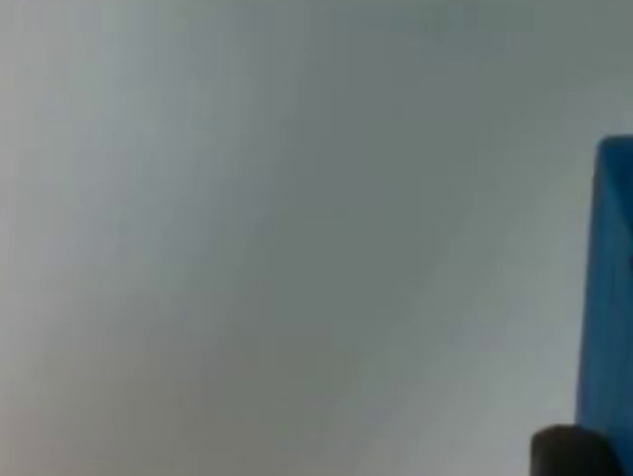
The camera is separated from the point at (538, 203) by 0.219 metres.
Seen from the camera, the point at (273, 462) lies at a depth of 0.239 metres.
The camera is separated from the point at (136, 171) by 0.211 metres.
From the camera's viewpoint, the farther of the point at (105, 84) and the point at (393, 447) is the point at (393, 447).
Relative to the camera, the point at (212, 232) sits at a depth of 0.217 metres.
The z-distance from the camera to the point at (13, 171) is 0.209 metres.
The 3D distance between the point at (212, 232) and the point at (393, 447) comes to 0.064 metres.
